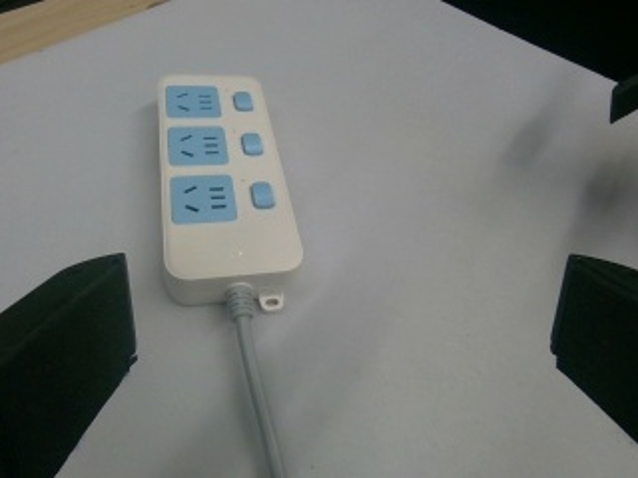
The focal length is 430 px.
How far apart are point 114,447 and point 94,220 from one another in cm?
12.7

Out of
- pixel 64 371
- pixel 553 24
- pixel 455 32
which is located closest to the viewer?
pixel 64 371

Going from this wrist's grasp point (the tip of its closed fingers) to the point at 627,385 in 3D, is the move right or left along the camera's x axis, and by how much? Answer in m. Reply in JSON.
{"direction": "right", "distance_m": 0.046}

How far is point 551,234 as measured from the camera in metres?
0.318

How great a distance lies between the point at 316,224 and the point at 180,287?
101 mm

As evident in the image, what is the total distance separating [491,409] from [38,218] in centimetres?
27.2

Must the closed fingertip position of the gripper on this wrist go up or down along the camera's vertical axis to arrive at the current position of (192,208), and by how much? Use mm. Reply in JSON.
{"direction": "up", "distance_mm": 24}

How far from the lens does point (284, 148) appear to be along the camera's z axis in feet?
1.034

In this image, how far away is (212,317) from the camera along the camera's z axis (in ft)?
0.749

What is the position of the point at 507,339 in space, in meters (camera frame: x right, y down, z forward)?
(0.111, 0.059, 0.258)

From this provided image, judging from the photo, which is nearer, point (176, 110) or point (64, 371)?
point (64, 371)

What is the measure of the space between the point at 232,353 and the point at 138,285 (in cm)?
6.4

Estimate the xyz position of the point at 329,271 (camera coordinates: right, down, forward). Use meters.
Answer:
(0.006, 0.020, 0.261)

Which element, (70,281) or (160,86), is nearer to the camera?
(70,281)

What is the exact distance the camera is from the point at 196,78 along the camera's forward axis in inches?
11.73

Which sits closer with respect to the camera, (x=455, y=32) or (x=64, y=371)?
(x=64, y=371)

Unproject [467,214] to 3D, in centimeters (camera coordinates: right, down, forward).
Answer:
(10.6, -1.8, 31.2)

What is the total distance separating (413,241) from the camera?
0.944 ft

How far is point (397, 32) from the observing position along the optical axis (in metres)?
0.445

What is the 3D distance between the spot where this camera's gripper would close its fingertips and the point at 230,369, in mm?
127

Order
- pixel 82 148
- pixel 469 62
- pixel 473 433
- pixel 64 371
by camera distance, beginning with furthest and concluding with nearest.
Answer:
1. pixel 469 62
2. pixel 82 148
3. pixel 473 433
4. pixel 64 371

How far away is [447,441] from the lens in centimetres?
21.7

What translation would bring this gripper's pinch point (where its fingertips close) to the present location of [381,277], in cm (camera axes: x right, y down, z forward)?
(3.3, 1.6, 15.2)

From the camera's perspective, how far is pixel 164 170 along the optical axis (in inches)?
9.56

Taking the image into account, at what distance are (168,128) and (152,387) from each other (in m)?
0.151

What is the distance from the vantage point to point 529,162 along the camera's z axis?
14.26 inches

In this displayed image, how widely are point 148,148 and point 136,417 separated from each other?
0.572ft
